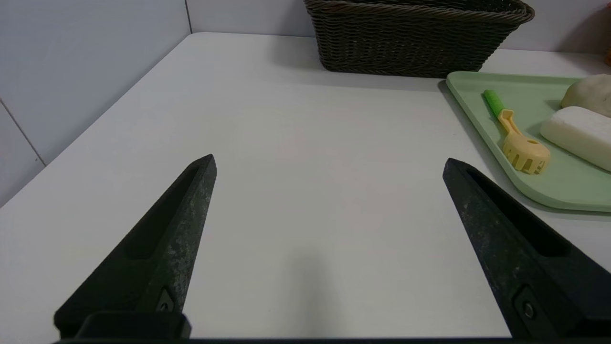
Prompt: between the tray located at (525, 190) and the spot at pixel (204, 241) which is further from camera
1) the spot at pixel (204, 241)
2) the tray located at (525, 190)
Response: 2

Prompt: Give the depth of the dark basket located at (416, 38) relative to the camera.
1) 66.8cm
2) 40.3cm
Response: 2

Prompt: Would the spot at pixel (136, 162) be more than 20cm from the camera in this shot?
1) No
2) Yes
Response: 2

